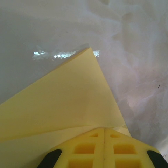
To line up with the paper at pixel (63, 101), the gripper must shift left.
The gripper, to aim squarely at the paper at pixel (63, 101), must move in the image up.
